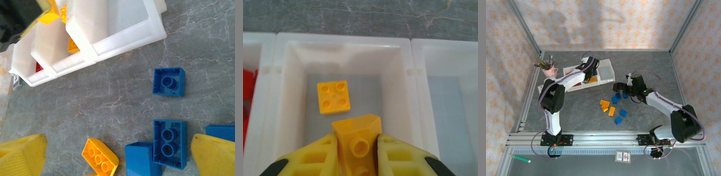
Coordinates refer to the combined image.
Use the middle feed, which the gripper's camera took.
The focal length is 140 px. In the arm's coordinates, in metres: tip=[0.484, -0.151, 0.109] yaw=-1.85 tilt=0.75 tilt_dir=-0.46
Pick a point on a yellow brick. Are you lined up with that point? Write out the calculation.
Yellow brick: pixel (358, 136)
Where the gripper would land, going straight down: (360, 141)
Offset right in the picture ≈ -0.003 m
Offset up in the picture ≈ 0.004 m
Picture right, in the arm's axes = (cos(yaw), sin(yaw)) = (cos(-1.85), sin(-1.85)) = (-0.276, -0.961)
Picture up, in the arm's axes = (-sin(yaw), cos(yaw)) = (0.961, -0.276)
Move = offset right * picture right + offset up * picture up = -0.003 * (-0.276, -0.961) + 0.004 * (0.961, -0.276) = (0.005, 0.002) m
New position = tip + move = (0.484, -0.151) + (0.005, 0.002) = (0.489, -0.149) m
Distance to move = sqrt(0.005^2 + 0.002^2) = 0.005 m
Lined up (within 0.02 m)? 0.005 < 0.02, so yes
